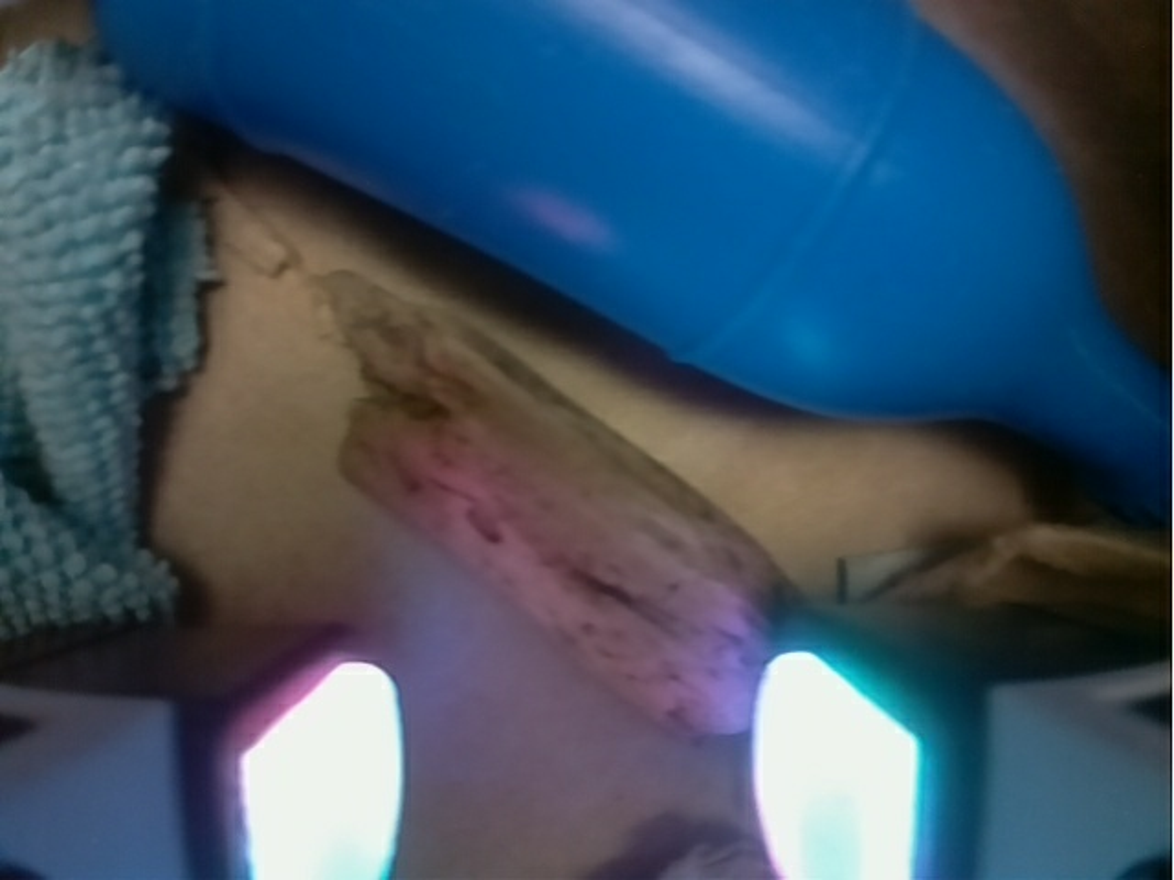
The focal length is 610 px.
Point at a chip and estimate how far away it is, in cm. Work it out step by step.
Position in the image: (549, 532)
Edge pixels: (481, 570), (597, 421)
Size in pixels = sqrt((597 - 481)^2 + (570 - 421)^2) = 189 px
Actual size ≈ 1.9 cm
Depth = focal length * actual size / size in pixels = 610 * 1.9 / 189 = 6.1 cm
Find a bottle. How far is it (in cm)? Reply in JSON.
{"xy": [697, 164], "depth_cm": 4.0}
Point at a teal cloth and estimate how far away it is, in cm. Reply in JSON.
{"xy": [74, 365], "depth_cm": 5.3}
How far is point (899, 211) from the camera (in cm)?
4.0
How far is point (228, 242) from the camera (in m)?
0.063
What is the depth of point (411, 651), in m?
0.070
